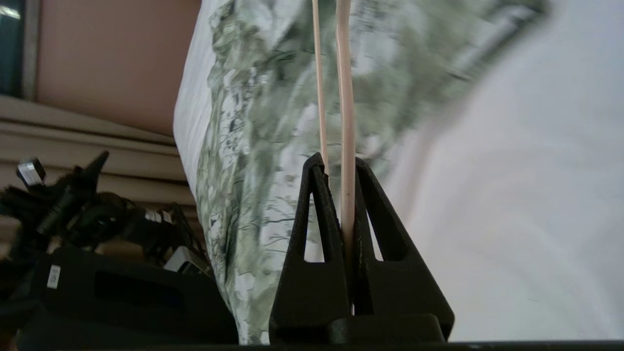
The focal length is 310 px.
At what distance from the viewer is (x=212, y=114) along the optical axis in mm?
645

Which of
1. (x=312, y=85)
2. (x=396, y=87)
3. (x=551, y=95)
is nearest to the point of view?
(x=551, y=95)

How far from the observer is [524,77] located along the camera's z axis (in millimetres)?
173

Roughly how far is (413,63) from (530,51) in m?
0.073

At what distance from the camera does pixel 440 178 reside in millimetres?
205

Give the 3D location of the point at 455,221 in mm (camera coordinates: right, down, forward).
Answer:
(87, 27, 192)

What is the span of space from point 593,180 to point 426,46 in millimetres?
128

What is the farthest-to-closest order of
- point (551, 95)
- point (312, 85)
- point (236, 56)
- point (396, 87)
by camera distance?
point (236, 56) → point (312, 85) → point (396, 87) → point (551, 95)

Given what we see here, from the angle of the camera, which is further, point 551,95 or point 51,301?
point 51,301

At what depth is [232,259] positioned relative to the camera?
46.3cm

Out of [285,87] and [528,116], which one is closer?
[528,116]

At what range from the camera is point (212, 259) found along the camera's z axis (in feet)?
1.756

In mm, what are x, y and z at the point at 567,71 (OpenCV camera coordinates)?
(128, -53, 157)

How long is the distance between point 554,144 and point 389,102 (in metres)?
0.116

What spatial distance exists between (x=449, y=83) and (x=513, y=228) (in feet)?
0.313

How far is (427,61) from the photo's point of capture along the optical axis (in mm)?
214

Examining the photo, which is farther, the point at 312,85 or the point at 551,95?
the point at 312,85

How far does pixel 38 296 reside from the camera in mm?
381

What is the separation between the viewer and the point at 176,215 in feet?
2.729

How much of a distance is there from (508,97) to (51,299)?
1.721 feet

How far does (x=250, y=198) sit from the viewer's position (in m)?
0.400

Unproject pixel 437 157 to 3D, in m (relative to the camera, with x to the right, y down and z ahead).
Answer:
(0.083, -0.014, 0.210)

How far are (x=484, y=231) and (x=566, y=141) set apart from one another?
6.1cm
